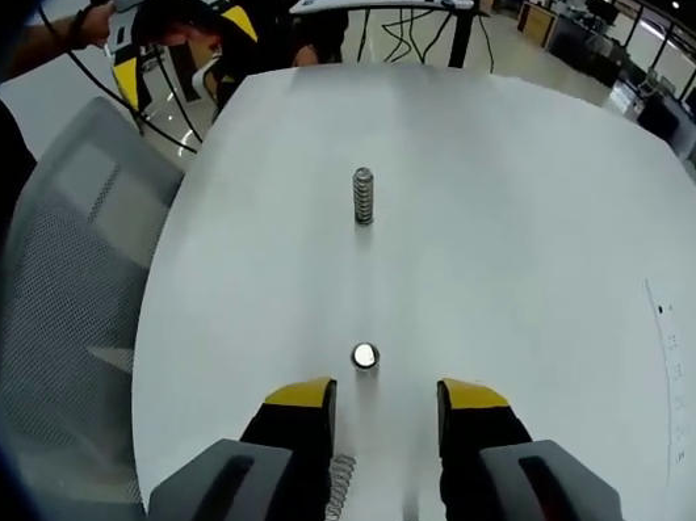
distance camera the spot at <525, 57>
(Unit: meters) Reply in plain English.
The spot at <525, 57> is at a depth of 2.346 m.
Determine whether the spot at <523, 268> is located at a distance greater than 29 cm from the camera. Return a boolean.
false
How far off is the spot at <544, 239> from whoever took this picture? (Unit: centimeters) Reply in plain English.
The range from the camera to the spot at <544, 239> is 22.5 cm.
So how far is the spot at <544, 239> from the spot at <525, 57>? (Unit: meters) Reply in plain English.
The distance separating the spot at <544, 239> and the spot at <525, 57> is roughly 3.986 m.
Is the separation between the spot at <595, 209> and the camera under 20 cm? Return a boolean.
false
